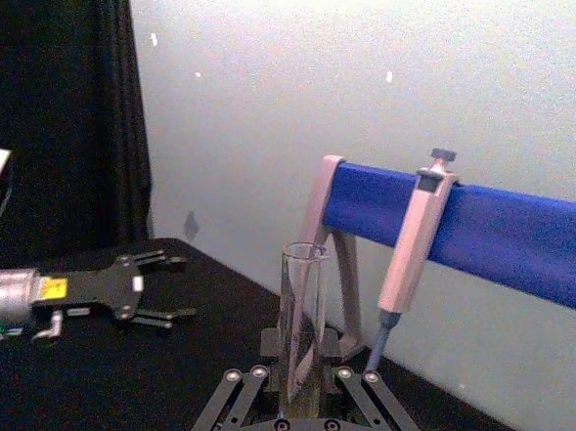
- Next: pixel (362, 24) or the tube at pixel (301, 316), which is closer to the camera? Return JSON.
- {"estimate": "tube at pixel (301, 316)"}
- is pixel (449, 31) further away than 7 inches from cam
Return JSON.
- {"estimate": true}
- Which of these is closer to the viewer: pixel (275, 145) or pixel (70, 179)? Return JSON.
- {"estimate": "pixel (275, 145)"}
